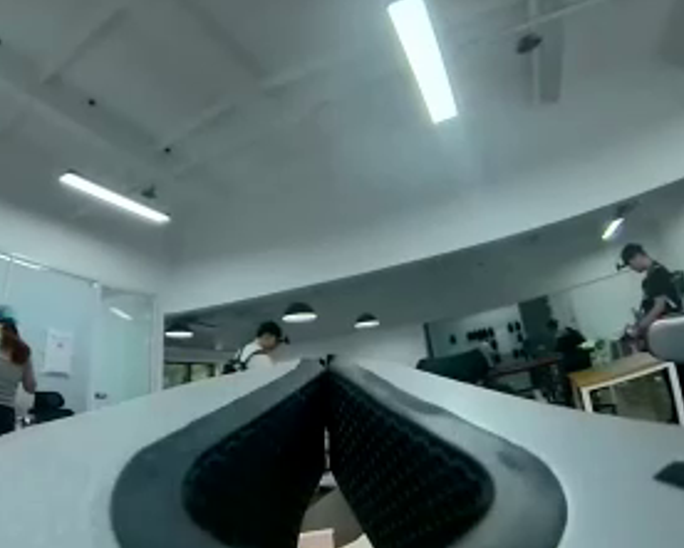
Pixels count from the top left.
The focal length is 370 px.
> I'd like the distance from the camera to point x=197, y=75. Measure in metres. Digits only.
2.94
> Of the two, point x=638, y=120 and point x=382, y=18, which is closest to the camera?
point x=382, y=18
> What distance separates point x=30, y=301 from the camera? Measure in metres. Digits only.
3.29
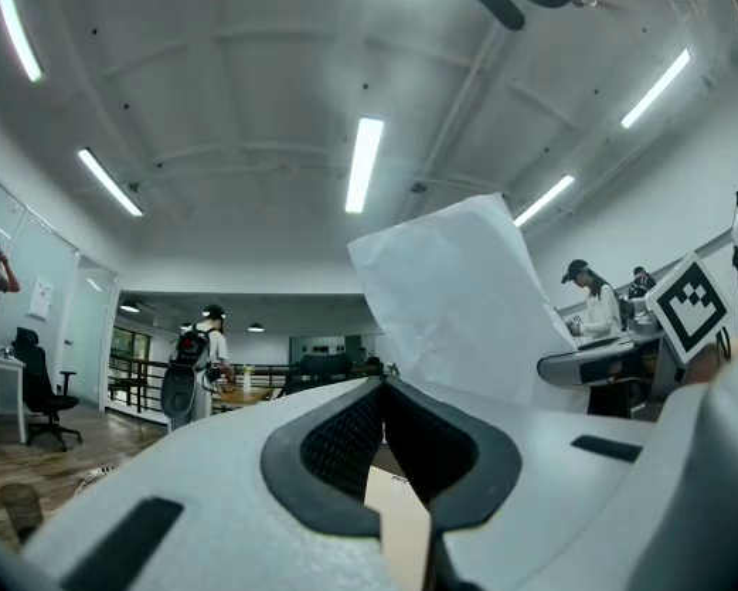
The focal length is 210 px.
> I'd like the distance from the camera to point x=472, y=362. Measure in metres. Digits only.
0.23
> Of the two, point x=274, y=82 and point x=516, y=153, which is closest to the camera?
point x=274, y=82
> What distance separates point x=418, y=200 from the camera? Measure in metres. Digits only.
3.17
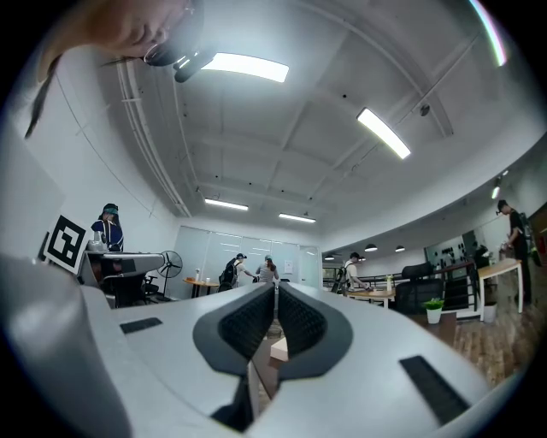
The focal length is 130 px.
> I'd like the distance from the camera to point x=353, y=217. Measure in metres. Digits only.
3.85
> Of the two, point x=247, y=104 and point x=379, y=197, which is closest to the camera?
point x=247, y=104
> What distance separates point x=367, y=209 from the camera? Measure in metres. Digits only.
3.37
